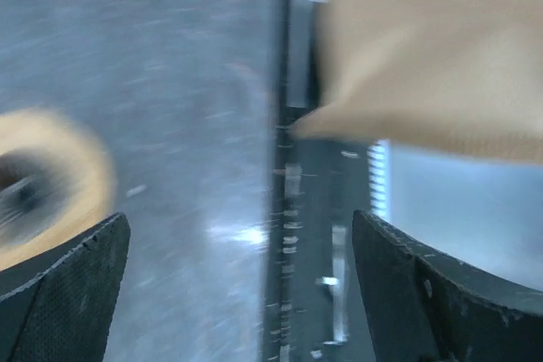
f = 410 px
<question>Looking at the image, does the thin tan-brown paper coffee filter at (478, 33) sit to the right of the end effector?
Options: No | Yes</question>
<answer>Yes</answer>
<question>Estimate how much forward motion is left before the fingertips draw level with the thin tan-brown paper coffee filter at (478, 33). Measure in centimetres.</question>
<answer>2.2 cm</answer>
